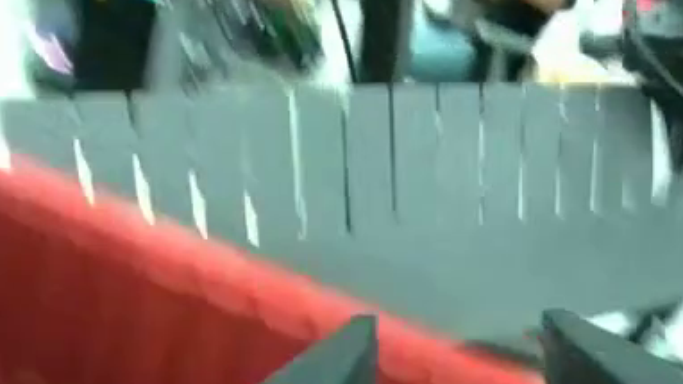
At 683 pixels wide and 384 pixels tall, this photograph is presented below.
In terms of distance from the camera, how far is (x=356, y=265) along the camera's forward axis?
0.338 metres

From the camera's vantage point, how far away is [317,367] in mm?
78

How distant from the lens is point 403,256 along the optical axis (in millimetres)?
343

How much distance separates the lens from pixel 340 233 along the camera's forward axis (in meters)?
0.335

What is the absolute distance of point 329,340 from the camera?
89 millimetres

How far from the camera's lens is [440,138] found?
0.344m

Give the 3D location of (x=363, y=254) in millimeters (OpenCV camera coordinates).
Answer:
(14, 37, 339)

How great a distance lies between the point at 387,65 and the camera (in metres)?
0.513

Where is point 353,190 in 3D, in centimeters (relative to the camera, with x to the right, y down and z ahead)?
(0.8, -0.1, 33.5)

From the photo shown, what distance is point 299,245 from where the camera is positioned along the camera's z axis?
0.330m

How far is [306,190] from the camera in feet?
1.079

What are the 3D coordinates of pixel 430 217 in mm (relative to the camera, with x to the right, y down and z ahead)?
(54, 15, 346)
